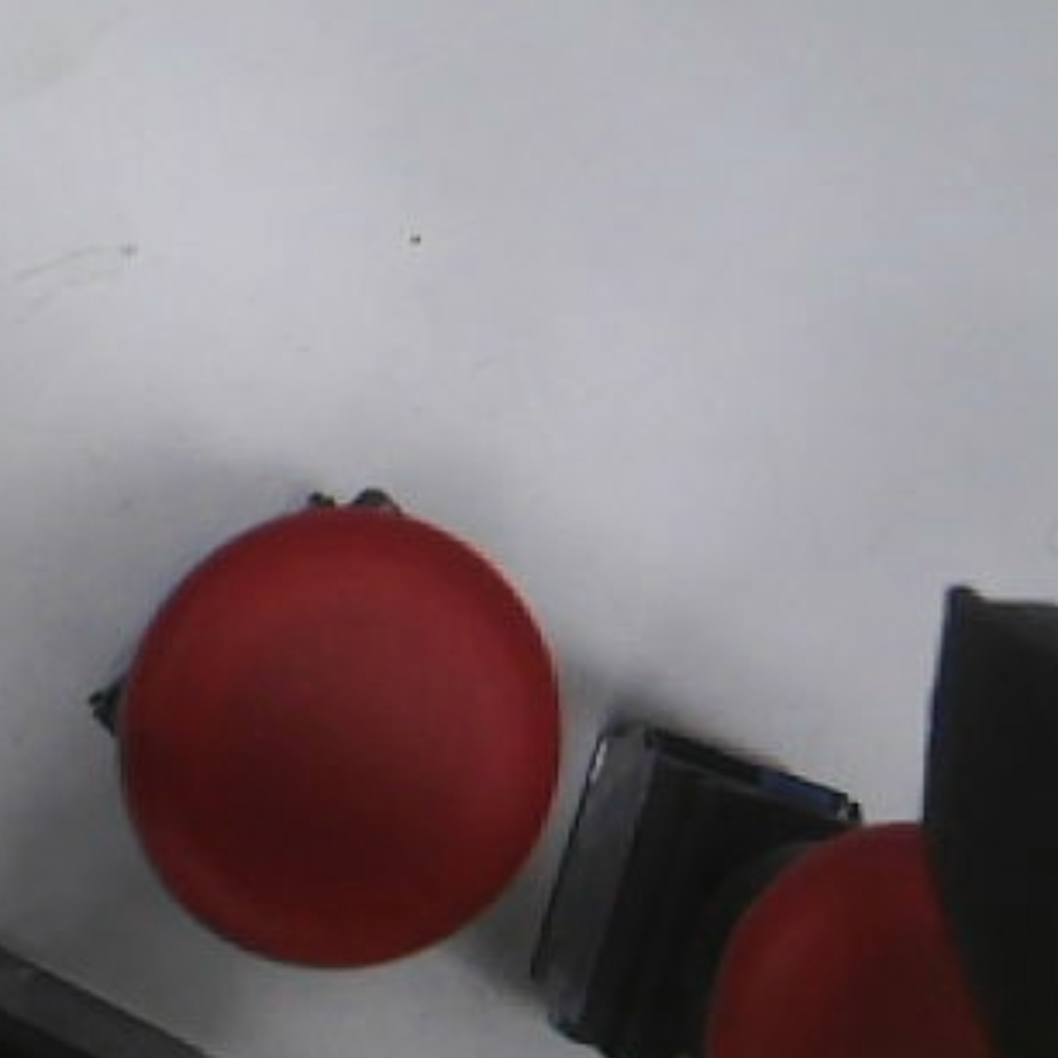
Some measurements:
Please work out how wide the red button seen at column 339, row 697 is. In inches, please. 1.5 in
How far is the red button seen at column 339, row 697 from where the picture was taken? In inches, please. 5.8 in
